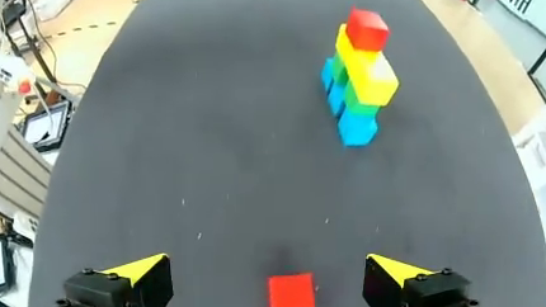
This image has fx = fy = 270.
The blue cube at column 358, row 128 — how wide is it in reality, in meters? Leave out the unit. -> 0.041
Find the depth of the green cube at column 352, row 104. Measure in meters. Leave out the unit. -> 0.256
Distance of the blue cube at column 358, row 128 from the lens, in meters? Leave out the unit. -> 0.266
